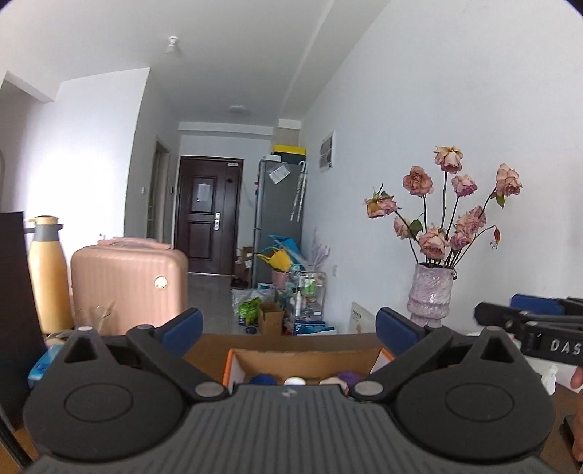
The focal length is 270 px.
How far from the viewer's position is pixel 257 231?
3.214 metres

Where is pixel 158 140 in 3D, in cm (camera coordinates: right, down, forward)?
(-178.1, -139.0, 319.3)

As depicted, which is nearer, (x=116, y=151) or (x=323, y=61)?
(x=323, y=61)

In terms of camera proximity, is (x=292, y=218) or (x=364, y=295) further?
(x=292, y=218)

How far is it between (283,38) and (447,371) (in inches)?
101.93

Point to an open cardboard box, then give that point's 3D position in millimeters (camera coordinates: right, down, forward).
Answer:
(306,356), at (34, 231, 524)

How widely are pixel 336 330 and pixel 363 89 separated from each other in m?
1.783

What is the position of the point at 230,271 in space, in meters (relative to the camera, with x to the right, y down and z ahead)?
(-1.079, 0.520, 4.851)

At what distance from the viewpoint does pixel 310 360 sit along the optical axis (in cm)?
52.5

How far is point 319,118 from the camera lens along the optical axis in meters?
2.755

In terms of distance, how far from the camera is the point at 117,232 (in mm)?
2399

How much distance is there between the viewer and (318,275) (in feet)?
7.440

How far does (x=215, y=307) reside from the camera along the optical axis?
10.354 ft

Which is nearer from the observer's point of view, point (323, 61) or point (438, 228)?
point (438, 228)

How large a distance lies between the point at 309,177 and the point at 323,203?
2.157 feet

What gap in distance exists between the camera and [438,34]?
81.9 centimetres

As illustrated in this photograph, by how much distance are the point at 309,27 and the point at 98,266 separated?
7.407 feet

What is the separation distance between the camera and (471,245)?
780mm

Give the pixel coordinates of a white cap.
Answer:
[294,381]
